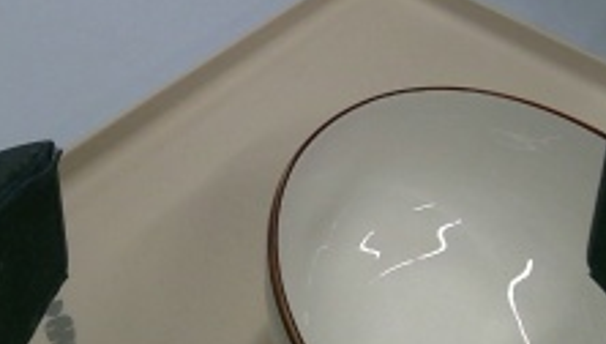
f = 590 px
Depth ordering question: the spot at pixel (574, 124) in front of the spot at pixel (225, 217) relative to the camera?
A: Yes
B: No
A
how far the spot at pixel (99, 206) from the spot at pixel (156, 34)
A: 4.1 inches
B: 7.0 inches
A
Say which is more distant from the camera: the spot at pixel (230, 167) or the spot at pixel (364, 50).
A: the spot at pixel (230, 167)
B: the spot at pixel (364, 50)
B
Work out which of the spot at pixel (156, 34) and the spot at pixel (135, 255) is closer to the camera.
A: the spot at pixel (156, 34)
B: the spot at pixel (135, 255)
B
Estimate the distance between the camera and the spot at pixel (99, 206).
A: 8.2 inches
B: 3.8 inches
A
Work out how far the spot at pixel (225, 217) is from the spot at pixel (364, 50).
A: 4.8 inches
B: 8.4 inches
A
